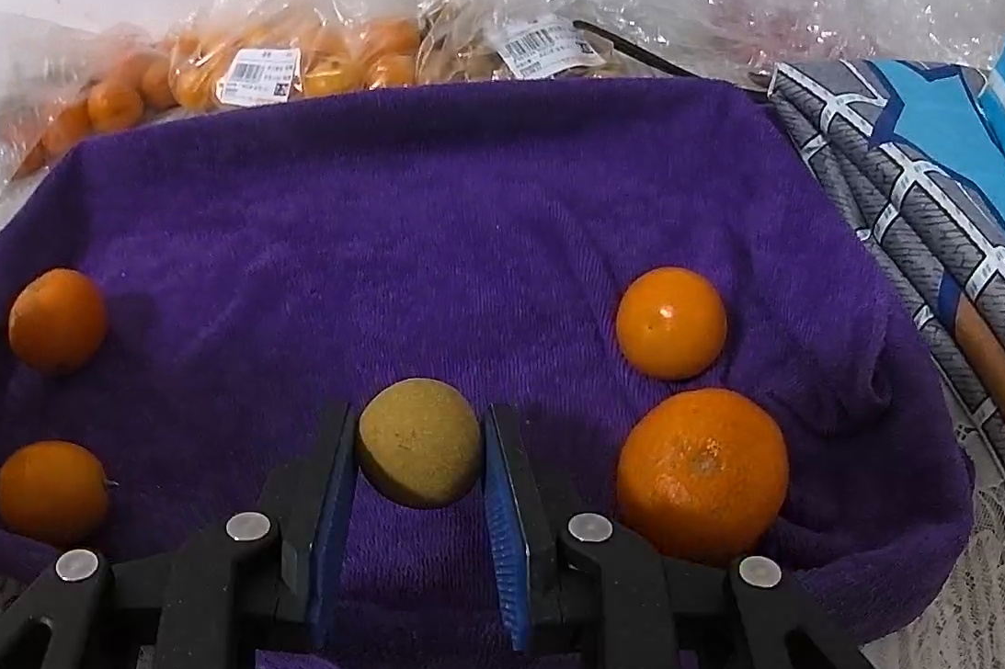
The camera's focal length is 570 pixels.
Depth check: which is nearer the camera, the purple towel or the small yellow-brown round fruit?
the small yellow-brown round fruit
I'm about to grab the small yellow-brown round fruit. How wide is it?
2.4 centimeters
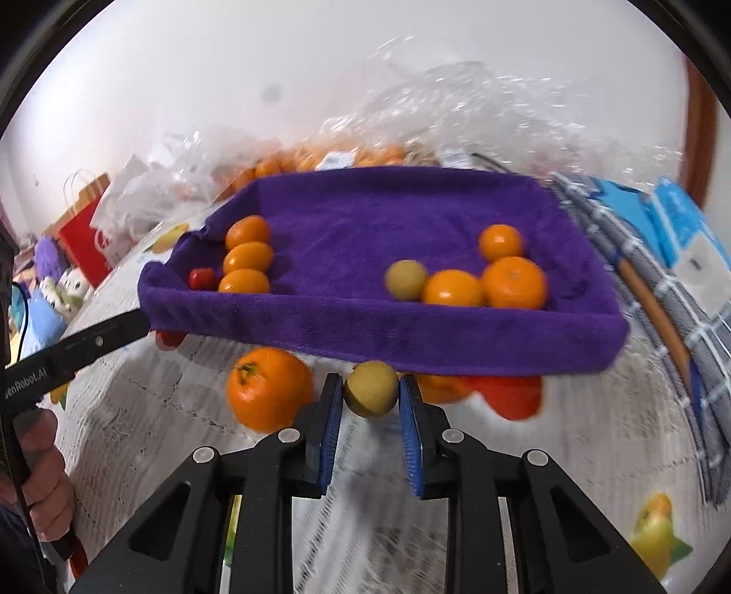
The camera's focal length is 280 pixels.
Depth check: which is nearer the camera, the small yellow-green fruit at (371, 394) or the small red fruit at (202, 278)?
the small yellow-green fruit
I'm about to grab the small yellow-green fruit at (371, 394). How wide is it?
2.2 centimeters
